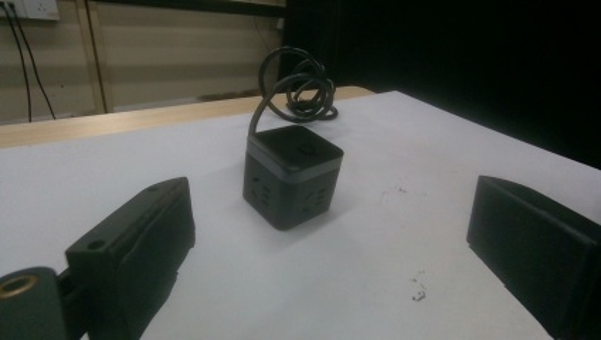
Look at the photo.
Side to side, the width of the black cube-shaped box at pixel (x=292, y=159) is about 7.1 cm.
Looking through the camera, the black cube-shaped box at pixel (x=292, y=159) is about 21.9 cm away.
